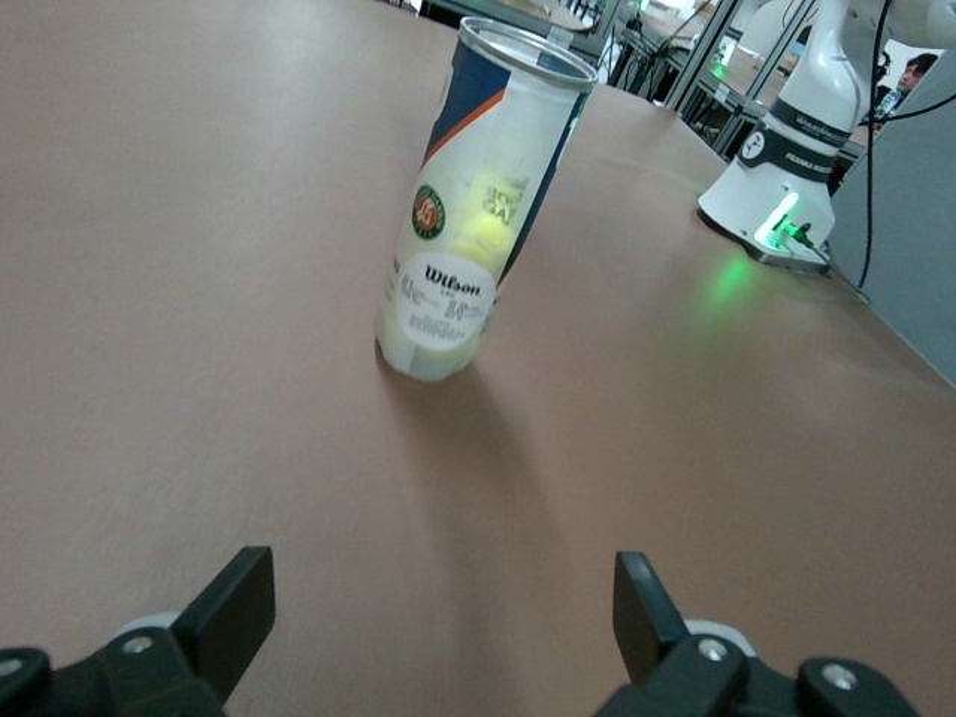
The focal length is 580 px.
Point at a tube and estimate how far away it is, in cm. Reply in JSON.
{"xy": [471, 209], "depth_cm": 31.3}
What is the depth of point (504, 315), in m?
0.49
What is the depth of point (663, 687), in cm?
9.0
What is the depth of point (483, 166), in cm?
29.8
